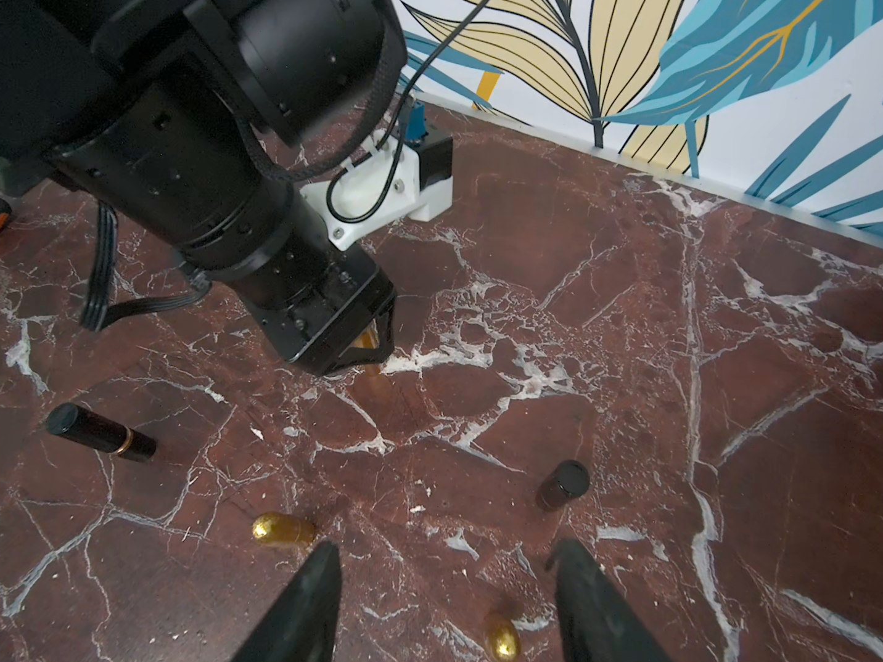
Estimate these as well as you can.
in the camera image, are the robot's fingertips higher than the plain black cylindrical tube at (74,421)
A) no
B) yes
A
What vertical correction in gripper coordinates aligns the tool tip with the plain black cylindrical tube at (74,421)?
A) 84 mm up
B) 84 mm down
B
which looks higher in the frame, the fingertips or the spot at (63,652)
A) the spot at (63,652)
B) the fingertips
B
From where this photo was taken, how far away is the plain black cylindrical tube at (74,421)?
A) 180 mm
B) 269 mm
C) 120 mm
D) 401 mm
B
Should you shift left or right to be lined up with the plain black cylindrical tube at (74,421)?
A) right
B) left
B
